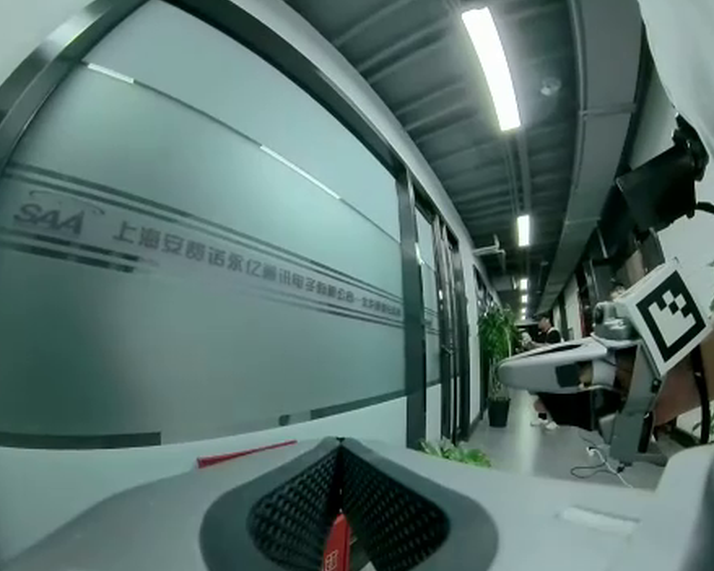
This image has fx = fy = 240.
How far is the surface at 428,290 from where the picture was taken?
The surface at 428,290 sits about 2.10 m away.
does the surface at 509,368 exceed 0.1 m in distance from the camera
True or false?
True.
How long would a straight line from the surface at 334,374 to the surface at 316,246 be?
Close to 0.57 m.
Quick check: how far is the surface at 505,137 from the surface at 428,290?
About 2.14 m, straight-line.
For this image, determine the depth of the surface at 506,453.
Roughly 2.21 m from the viewpoint.
